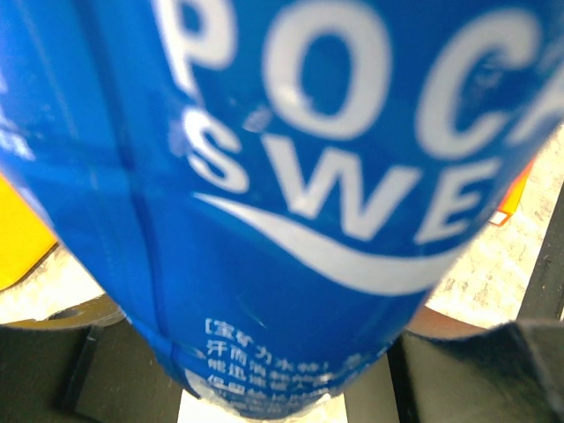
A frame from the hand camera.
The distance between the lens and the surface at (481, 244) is thirty centimetres.
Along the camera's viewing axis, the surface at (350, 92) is four centimetres out.
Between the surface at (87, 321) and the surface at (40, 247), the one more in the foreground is the surface at (87, 321).
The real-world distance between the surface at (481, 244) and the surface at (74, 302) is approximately thirty-seven centimetres.
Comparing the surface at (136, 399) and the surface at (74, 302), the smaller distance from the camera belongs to the surface at (136, 399).
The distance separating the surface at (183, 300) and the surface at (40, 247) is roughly thirty-five centimetres.
